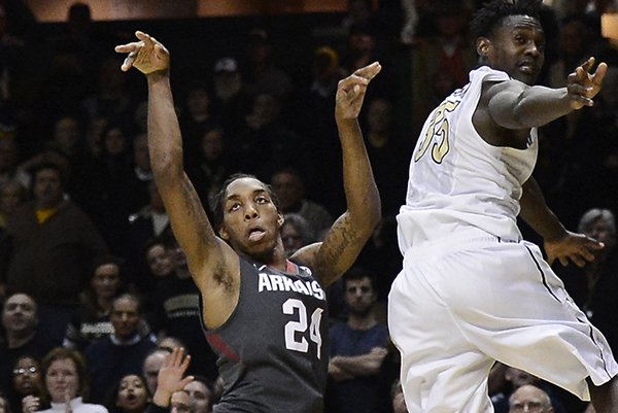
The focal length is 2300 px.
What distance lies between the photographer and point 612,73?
1674 cm

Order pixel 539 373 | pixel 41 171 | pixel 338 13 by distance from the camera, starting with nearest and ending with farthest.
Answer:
pixel 539 373
pixel 41 171
pixel 338 13

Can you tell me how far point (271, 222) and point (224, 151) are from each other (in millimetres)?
8756

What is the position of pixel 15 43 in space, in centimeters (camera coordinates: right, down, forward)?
(-262, -145, 2056)

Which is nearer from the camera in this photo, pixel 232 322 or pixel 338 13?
pixel 232 322

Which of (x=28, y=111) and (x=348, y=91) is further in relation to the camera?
(x=28, y=111)

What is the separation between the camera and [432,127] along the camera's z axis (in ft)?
29.7

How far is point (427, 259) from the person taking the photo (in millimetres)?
8788

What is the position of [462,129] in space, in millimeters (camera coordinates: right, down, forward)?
(581, -292, 8685)

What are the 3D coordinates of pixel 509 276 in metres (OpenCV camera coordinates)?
(0.75, 0.26, 8.59)

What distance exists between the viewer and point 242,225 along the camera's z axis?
356 inches

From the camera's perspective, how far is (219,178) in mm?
17601

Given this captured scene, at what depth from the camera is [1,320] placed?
16.3m

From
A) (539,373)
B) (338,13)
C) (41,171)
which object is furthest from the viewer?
(338,13)

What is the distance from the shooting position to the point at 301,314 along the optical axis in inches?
349

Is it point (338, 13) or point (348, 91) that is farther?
point (338, 13)

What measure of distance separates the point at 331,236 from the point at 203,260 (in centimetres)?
90

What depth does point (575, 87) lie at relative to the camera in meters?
7.69

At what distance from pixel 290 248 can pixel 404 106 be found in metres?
3.68

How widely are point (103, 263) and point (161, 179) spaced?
7768mm

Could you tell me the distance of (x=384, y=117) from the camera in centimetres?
1725

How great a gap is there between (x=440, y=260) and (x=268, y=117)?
31.4 feet

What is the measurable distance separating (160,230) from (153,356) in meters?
3.14
